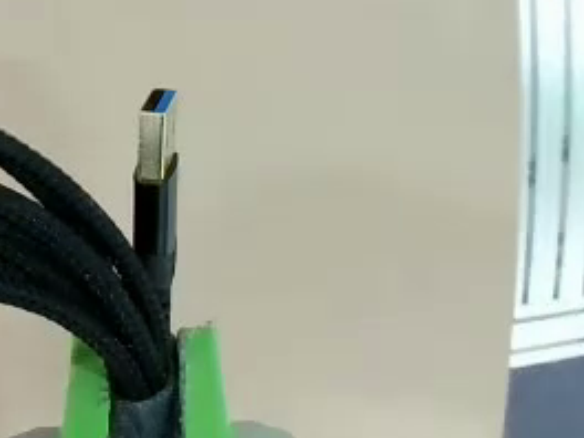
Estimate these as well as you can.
front-most of the point at (122, 155), the point at (202, 421): The point at (202, 421).
camera range to the point at (372, 204): 0.454 m.
true distance the point at (98, 377) to the point at (576, 38): 0.550 m.
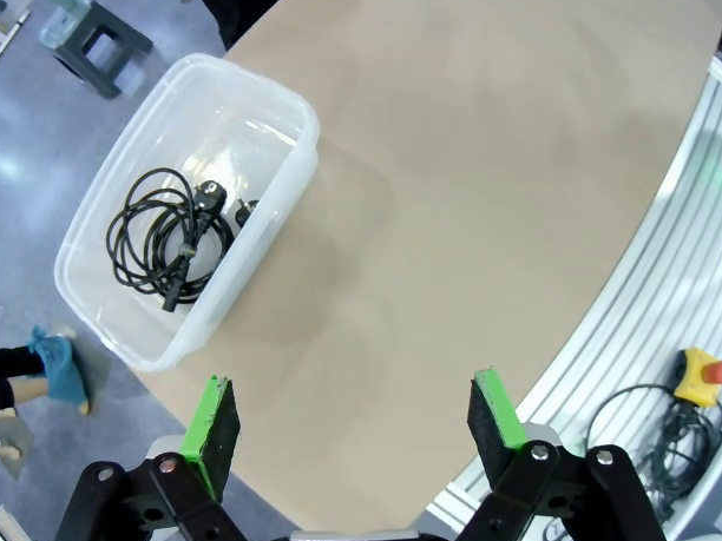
front-most of the bin @ (297, 118), the point at (24, 98): The bin @ (297, 118).
camera range to the yellow stop button @ (708, 376): 0.484 m.
true distance the bin @ (297, 118) to the yellow stop button @ (708, 376): 0.683 m.
